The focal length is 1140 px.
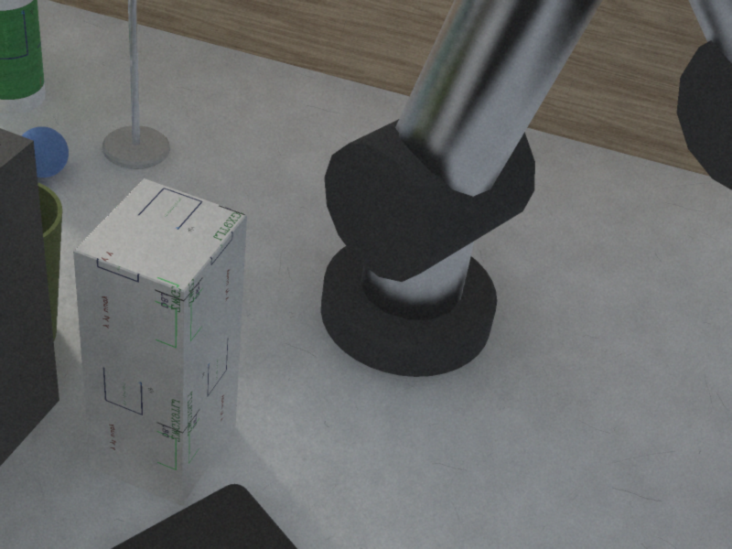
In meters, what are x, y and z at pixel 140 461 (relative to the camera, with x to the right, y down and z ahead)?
(-0.143, 0.119, 0.725)

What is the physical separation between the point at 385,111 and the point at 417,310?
1.073 ft

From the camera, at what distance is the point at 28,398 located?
749 mm

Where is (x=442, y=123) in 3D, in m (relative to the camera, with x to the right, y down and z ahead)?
(0.048, -0.095, 0.715)

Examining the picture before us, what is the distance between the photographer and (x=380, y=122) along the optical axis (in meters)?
1.089

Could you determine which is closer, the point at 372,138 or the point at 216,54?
the point at 372,138

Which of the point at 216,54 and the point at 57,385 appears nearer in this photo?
the point at 57,385

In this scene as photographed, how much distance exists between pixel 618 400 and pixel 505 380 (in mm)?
85

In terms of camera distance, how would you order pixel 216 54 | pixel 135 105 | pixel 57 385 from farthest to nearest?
pixel 216 54
pixel 135 105
pixel 57 385

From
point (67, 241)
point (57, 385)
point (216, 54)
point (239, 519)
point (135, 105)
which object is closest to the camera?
point (239, 519)

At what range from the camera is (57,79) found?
108.3 cm

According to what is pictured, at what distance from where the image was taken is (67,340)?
32.84 inches

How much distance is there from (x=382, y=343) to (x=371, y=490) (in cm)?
11.3

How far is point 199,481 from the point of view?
754mm

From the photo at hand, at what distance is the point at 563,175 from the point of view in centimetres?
105.8

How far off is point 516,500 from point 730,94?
303 mm

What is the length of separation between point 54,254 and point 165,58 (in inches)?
16.33

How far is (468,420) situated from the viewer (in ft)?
2.691

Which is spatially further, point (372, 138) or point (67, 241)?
point (67, 241)

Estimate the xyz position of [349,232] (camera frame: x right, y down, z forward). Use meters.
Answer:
(-0.011, -0.029, 0.804)

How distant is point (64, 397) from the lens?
79.4 cm

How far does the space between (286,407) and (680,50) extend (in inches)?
19.28

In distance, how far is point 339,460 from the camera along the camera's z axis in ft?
2.559
